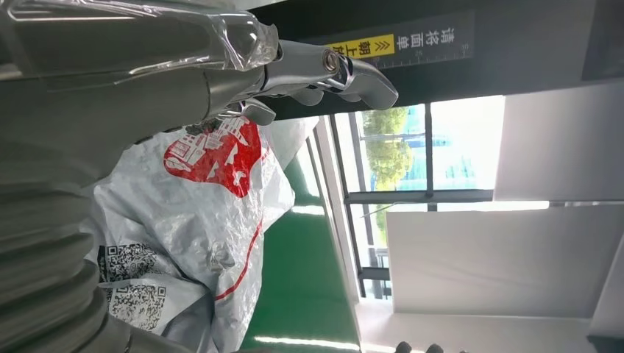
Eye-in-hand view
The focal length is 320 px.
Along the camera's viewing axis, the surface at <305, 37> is 37 centimetres out.
